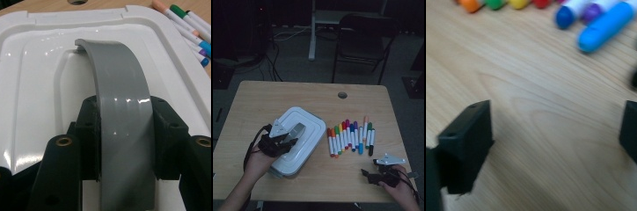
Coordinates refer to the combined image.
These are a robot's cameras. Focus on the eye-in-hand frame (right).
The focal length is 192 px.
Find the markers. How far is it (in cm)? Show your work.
Pixel: (610, 23)
Opposite edges: (605, 13), (619, 31)
Span in the image = sqrt((619 - 605)**2 + (31 - 13)**2) = 23 px
True span ~ 1.5 cm
Distance from the camera = focal length * true span / span in the image = 192 * 1.5 / 23 = 12.5 cm
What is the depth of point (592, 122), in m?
0.109
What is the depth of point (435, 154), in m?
0.062
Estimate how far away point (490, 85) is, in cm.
12.4
